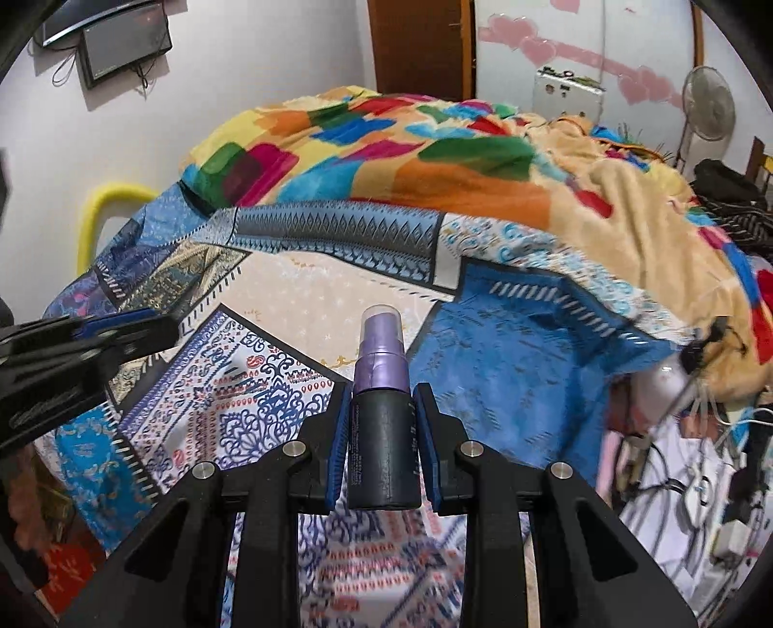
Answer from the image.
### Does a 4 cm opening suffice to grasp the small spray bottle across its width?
yes

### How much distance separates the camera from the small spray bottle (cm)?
The depth is 9.3 cm.

